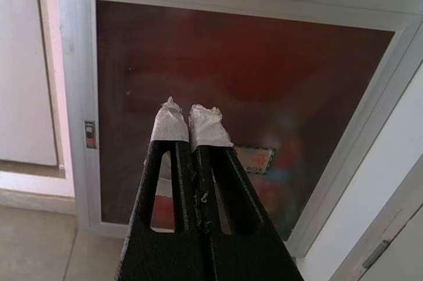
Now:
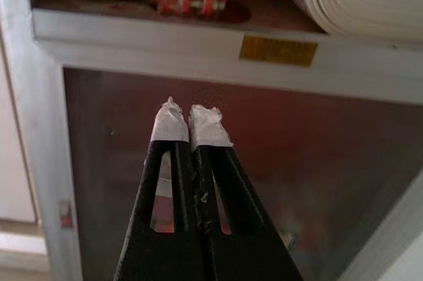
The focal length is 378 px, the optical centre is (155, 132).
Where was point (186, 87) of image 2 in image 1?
[187, 15]
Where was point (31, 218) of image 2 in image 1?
[54, 161]
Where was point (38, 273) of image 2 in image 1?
[58, 214]
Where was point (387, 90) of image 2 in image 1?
[334, 17]
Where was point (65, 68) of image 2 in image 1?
[98, 1]
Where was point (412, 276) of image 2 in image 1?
[368, 182]
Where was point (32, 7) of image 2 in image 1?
out of view
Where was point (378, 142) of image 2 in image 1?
[333, 62]
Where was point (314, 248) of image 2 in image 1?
[291, 164]
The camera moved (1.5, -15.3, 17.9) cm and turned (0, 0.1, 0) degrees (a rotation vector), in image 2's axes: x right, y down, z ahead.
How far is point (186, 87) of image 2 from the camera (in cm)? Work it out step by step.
Same point in image 1: (187, 15)
Lens distortion: small
Without the rotation = (187, 15) rotated by (0, -0.1, 0) degrees = (186, 15)
Shift in y = 15 - 87 = -72 px
Pixels from centre = 15 - 132 = -117 px
Depth = (focal length · move down - pixels from centre · move ahead) / shift = (378 · (-15.3) - (-117) · 17.9) / (-72) = (-5783.4 - (-2094.3)) / (-72) = -3689.1 / (-72) = 51.2 cm
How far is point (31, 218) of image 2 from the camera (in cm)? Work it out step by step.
Same point in image 1: (54, 161)
Lens distortion: small
Without the rotation = (54, 161) rotated by (0, -0.1, 0) degrees = (53, 161)
Shift in y = 161 - 218 = -57 px
Pixels from centre = 161 - 132 = 29 px
Depth = (focal length · move down - pixels from centre · move ahead) / shift = (378 · (-15.3) - 29 · 17.9) / (-57) = (-5783.4 - 519.1) / (-57) = -6302.5 / (-57) = 110.6 cm
